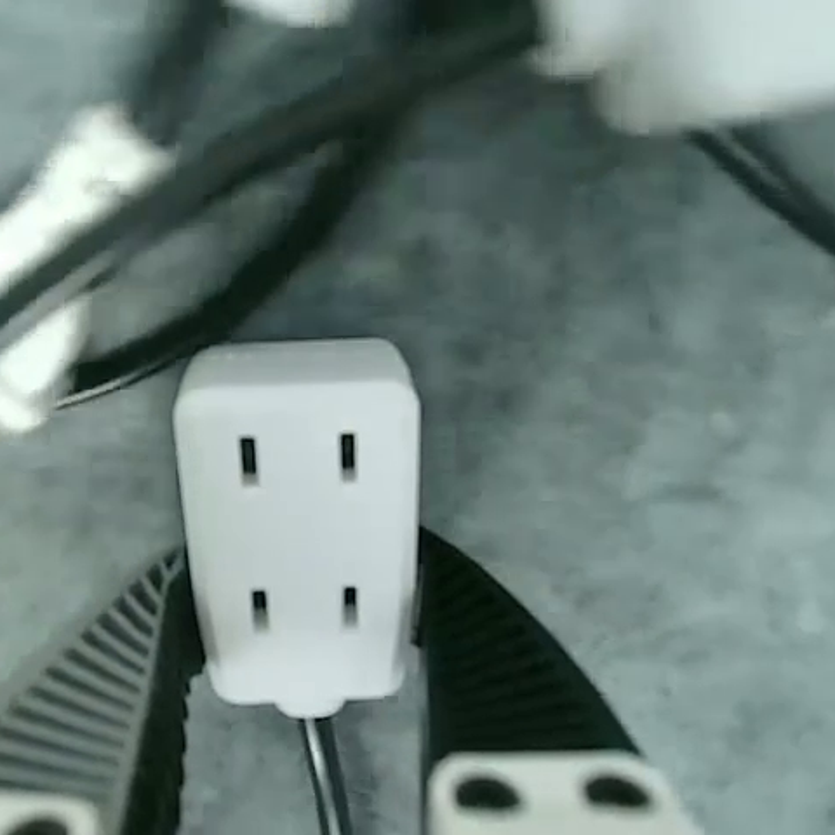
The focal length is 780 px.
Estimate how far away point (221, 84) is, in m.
0.094
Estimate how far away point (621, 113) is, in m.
0.091
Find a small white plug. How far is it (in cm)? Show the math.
Location: (298, 434)
Edge pixels: (187, 534), (416, 526)
Size in pixels = sqrt((416 - 187)^2 + (534 - 526)^2) = 229 px
Real size ≈ 3.0 cm
Distance = focal length * real size / size in pixels = 780 * 3.0 / 229 = 10.2 cm
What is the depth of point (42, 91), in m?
0.095
